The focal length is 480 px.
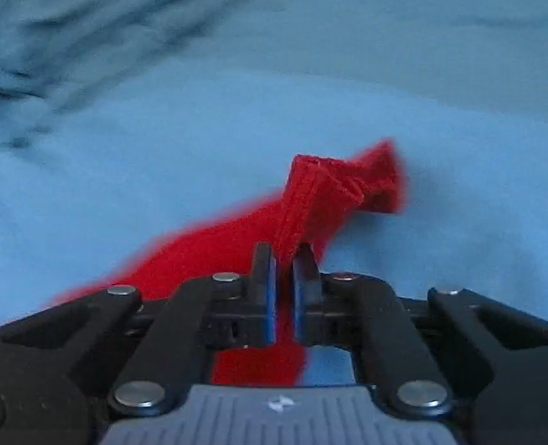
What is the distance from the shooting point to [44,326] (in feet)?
0.255

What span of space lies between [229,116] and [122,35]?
0.654 feet

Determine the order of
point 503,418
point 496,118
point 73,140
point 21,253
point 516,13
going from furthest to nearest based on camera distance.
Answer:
point 73,140 > point 21,253 > point 516,13 > point 496,118 > point 503,418

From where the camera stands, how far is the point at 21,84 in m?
0.372

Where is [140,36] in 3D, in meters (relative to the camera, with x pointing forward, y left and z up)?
(0.401, 0.124, 0.167)

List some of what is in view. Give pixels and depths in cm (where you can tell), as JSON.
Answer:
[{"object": "sheet", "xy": [497, 144], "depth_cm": 18.1}, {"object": "red garment", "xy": [324, 188]}]

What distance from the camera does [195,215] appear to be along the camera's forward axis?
240mm

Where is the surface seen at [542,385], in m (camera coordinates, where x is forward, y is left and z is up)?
(0.058, -0.037, -0.025)

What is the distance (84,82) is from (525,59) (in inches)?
13.77

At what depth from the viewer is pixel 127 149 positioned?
30.0 centimetres

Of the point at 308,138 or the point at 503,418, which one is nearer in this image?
the point at 503,418

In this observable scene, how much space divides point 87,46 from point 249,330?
15.22 inches

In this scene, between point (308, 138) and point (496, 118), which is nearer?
point (496, 118)

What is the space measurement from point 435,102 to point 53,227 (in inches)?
9.26

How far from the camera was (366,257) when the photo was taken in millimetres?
183

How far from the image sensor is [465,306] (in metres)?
0.083

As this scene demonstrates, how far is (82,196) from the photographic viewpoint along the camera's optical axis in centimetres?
28.9

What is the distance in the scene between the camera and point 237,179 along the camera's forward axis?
0.243 metres
